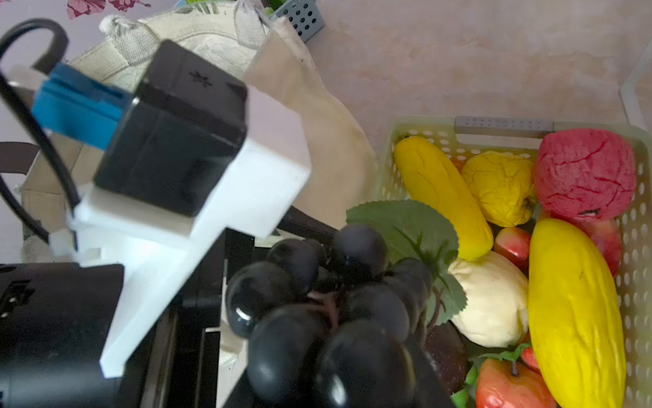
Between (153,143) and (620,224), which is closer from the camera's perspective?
(153,143)

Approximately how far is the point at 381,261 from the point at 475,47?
0.399 metres

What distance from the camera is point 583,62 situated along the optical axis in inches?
13.35

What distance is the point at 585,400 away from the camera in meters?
0.225

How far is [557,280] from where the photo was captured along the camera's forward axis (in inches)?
9.27

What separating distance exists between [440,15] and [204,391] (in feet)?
1.562

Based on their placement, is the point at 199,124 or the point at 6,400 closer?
the point at 199,124

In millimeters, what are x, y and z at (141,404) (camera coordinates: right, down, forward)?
(-56, 56, 112)

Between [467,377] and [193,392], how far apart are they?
23.8 cm

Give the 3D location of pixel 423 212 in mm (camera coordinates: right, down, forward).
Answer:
(51, 3, 171)

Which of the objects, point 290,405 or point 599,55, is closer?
point 290,405

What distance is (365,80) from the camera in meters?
0.455

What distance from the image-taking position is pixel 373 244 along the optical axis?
102mm

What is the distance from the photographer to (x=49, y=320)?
12.3 cm

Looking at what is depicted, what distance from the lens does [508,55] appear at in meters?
0.377

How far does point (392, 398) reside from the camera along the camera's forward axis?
0.199 feet
